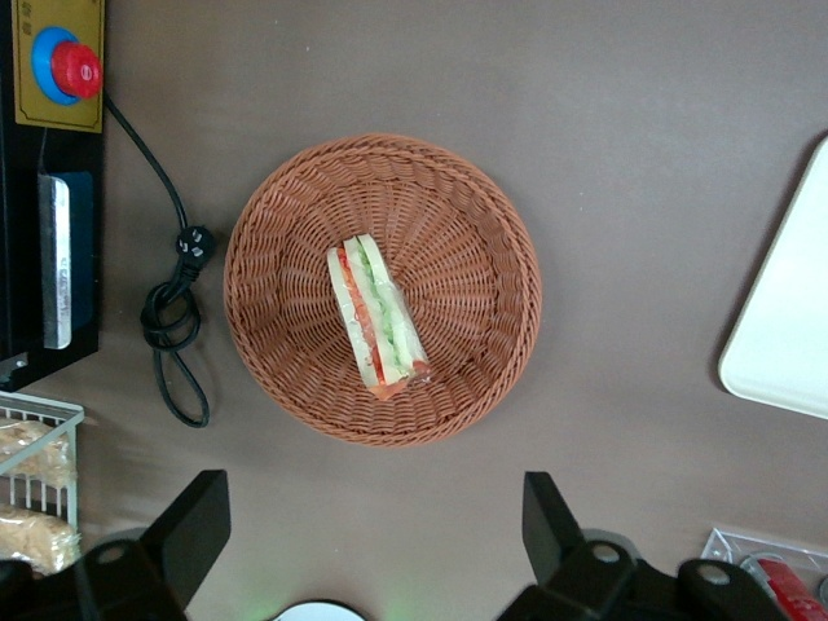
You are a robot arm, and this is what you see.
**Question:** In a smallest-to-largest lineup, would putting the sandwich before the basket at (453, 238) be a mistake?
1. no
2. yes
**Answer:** 1

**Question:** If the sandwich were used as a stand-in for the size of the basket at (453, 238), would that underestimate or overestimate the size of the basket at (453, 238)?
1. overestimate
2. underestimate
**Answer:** 2

